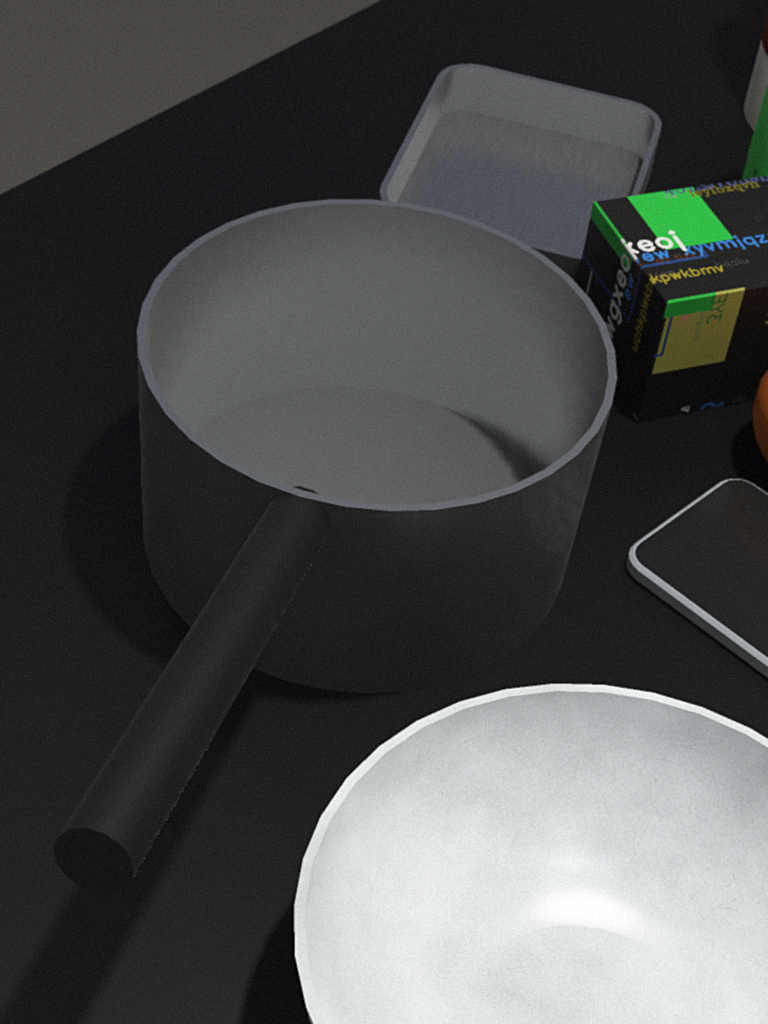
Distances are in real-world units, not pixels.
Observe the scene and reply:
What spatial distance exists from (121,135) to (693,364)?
308mm

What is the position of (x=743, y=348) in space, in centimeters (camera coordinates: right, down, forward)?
(15.0, -6.8, 78.6)

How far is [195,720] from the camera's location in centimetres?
51.7

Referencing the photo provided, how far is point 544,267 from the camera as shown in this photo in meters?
0.711

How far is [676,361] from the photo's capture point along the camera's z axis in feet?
2.548

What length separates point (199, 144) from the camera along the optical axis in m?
0.909

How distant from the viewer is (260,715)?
2.182 feet

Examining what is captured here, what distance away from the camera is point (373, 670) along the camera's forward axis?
66.8cm

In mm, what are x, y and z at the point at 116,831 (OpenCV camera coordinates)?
(-67, 81, 476)

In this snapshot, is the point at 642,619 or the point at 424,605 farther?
the point at 642,619

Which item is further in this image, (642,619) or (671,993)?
(642,619)

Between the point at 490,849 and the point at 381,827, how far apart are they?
4.4 centimetres

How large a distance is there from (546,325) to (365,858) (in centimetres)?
23.4

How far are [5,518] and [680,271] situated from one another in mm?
286

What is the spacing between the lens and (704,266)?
768 millimetres

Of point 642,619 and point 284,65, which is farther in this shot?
point 284,65

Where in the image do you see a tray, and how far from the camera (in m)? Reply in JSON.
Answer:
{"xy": [523, 156], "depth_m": 0.923}

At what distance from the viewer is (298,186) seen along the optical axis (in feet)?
2.928
